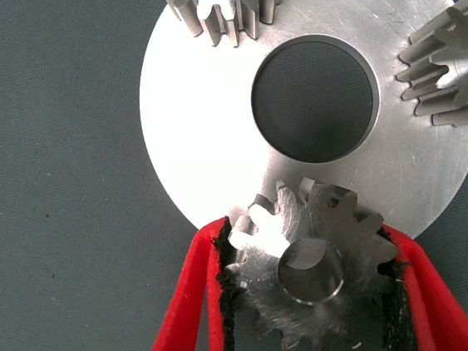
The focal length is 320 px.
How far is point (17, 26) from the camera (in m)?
0.126
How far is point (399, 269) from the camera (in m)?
0.074
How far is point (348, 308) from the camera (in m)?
0.072
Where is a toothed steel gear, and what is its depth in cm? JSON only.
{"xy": [335, 257], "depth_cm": 7.7}
